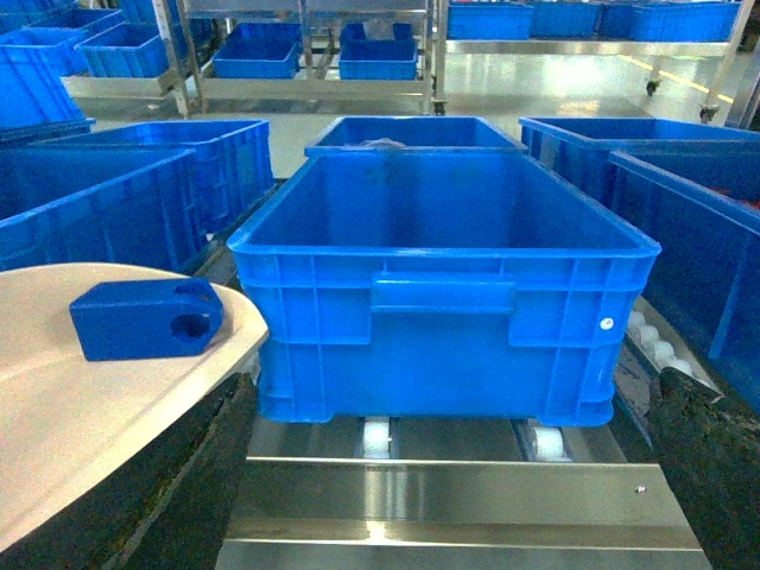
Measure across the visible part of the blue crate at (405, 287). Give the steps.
Actual size ≈ 29.6 cm
Edges: (242, 285), (642, 290)
Size in the image = √((642 - 242)² + (290 - 285)²) = 400 px
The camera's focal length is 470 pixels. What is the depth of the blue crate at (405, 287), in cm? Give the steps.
Depth = focal length × actual size / size in the image = 470 × 29.6 / 400 = 34.8 cm
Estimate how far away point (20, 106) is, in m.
0.97
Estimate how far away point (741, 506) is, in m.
0.07
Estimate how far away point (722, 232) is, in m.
0.48
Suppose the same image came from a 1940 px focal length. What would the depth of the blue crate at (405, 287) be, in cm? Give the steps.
Depth = focal length × actual size / size in the image = 1940 × 29.6 / 400 = 143.6 cm
